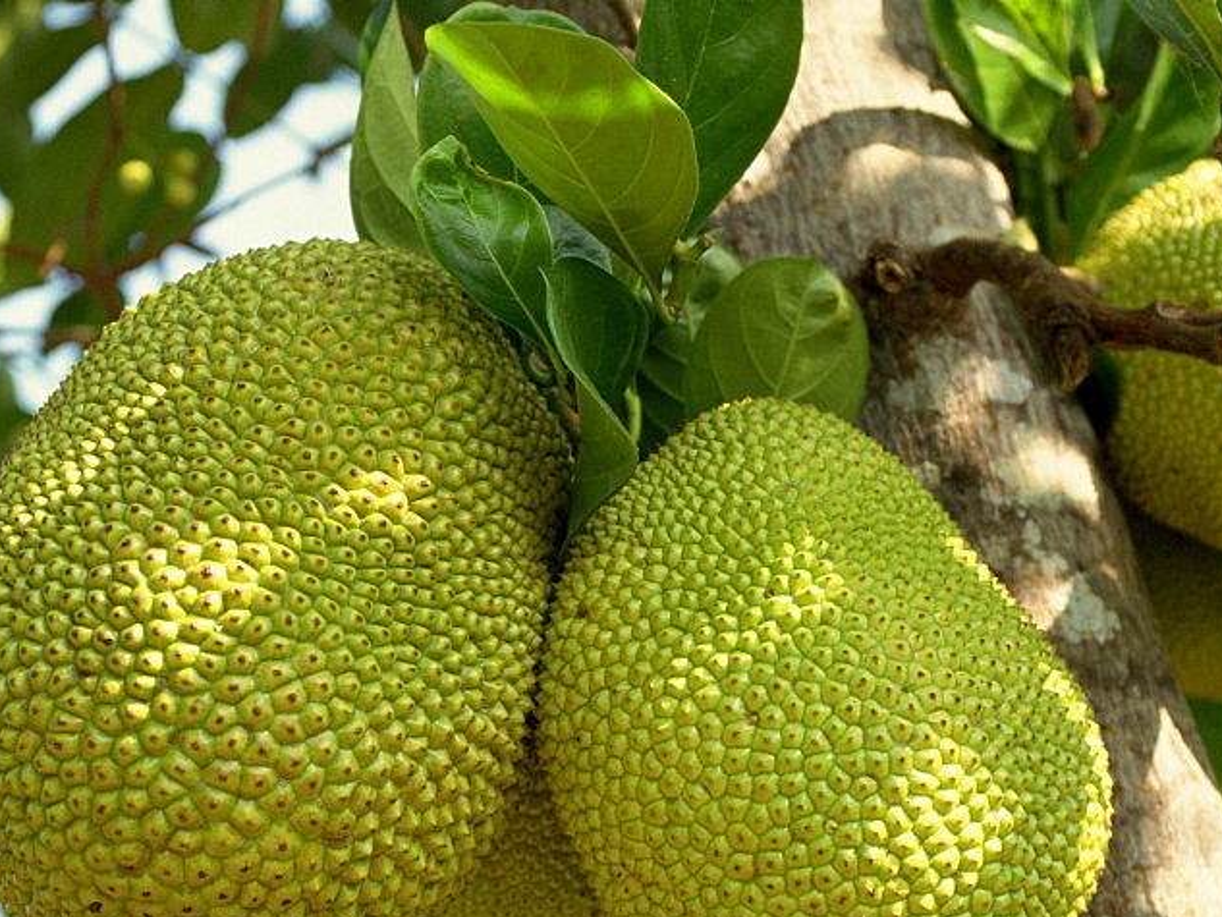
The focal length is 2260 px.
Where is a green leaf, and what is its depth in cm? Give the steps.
Location: (583, 132)
Opposite edges: (443, 24), (682, 226)
Apparent size = sqrt((682 - 443)^2 + (226 - 24)^2) = 313 px
True size: about 13.9 cm
Distance from the camera = focal length * true size / apparent size = 2260 * 13.9 / 313 = 100.4 cm
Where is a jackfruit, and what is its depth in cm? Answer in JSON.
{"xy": [249, 624], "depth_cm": 94.4}
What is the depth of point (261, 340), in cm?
100.3
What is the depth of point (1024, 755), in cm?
95.7
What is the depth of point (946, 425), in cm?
111.9
